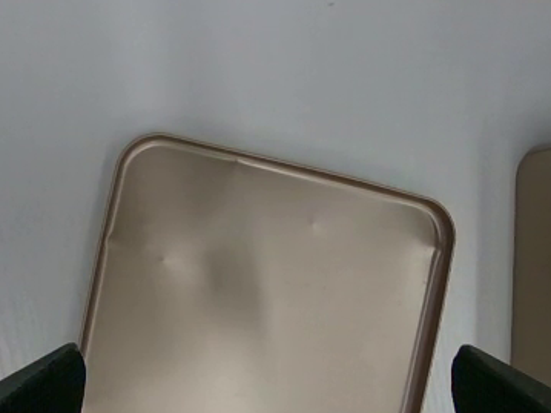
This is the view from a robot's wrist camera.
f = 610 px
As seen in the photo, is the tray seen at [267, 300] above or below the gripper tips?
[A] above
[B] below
[A]
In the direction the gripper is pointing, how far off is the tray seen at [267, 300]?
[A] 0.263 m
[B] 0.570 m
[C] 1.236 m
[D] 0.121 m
[D]
